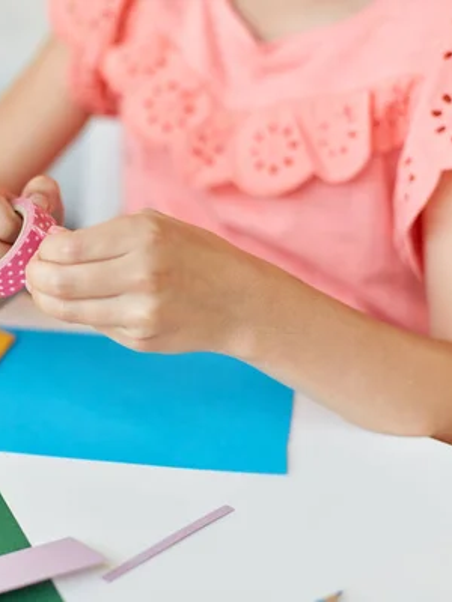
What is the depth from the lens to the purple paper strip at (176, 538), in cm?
61.4
